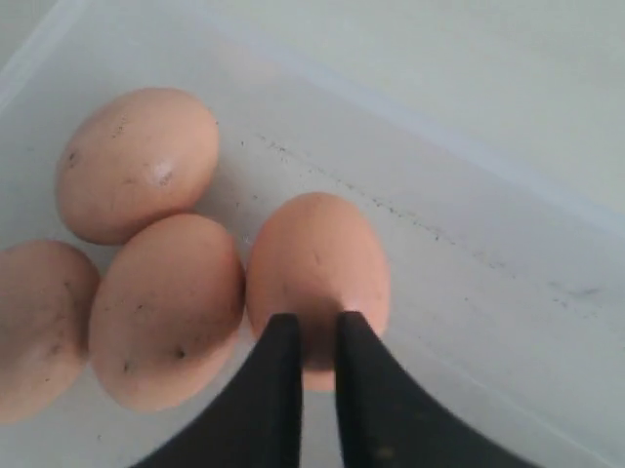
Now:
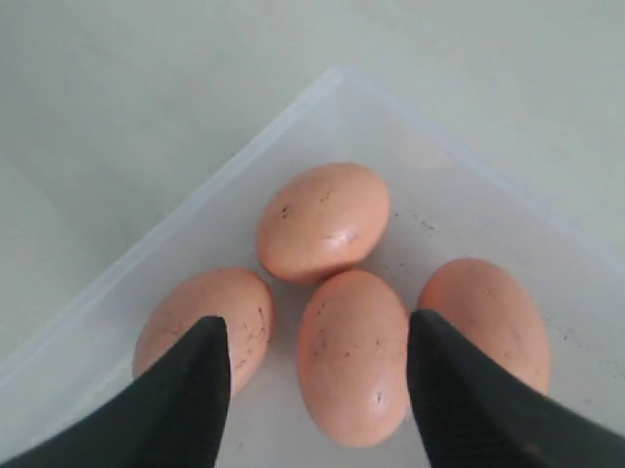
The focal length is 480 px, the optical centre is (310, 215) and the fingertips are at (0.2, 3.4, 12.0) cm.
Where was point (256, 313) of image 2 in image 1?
[61, 289]
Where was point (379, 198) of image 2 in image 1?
[195, 125]
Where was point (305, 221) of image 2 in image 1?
[99, 167]
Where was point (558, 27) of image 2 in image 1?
out of view
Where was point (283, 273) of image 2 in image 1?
[92, 233]
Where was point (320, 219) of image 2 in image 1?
[117, 162]
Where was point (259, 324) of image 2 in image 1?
[68, 300]
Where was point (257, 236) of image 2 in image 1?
[56, 194]
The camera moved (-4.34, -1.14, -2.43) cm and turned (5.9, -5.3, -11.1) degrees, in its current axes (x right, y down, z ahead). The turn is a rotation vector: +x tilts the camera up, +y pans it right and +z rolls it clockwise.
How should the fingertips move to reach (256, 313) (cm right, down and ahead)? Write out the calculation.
Match in image 1: (61, 289)
Lens distortion: small
Without the rotation = (61, 289) rotated by (-5.9, 5.3, 11.1) degrees = (97, 292)
Shift in x = 97 - 256 = -159 px
Pixels from centre = 97 - 310 = -213 px
Depth = (focal length * move right - pixels from centre * move ahead) / shift = (480 * (-4.34) - (-213) * (-2.43)) / (-159) = (-2083.2 - 517.59) / (-159) = -2600.79 / (-159) = 16.4 cm
Right of the camera = (x - centre x) * depth / focal length = (256 - 310) * 16.4 / 480 = -1.8 cm
Down from the camera = (y - centre y) * depth / focal length = (313 - 215) * 16.4 / 480 = 3.3 cm
From the fingertips = (right, down, depth) - fingertips = (-1.8, 3.3, 16.4) - (0.2, 3.4, 12.0) = (-2.0, -0.1, 4.4) cm
Is that point where the fingertips would close? no
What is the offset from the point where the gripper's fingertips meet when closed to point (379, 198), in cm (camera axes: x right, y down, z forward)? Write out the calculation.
Match in image 1: (195, 125)
Lens distortion: small
Without the rotation = (195, 125) rotated by (-5.9, 5.3, 11.1) degrees = (256, 161)
Shift in x = 256 - 379 = -123 px
Pixels from centre = 256 - 310 = -54 px
Depth = (focal length * move right - pixels from centre * move ahead) / shift = (480 * (-4.34) - (-54) * (-2.43)) / (-123) = (-2083.2 - 131.22) / (-123) = -2214.42 / (-123) = 18.0 cm
Right of the camera = (x - centre x) * depth / focal length = (379 - 310) * 18.0 / 480 = 2.6 cm
Down from the camera = (y - centre y) * depth / focal length = (198 - 215) * 18.0 / 480 = -0.6 cm
From the fingertips = (right, down, depth) - fingertips = (2.6, -0.6, 18.0) - (0.2, 3.4, 12.0) = (2.4, -4.0, 6.0) cm
Is that point where the fingertips would close? no
